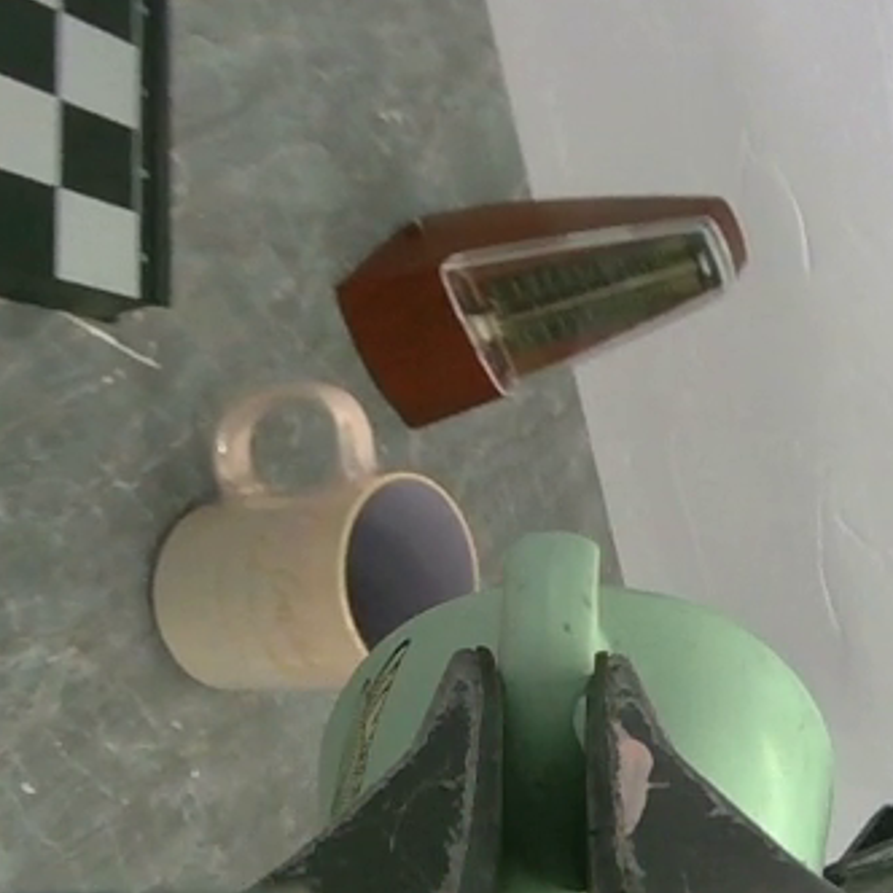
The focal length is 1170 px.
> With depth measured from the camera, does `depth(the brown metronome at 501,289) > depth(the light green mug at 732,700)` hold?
Yes
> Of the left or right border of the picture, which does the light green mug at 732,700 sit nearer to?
Right
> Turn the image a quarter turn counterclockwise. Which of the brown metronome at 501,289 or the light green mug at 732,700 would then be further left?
The brown metronome
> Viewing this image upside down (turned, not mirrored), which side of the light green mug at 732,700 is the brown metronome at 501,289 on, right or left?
Right
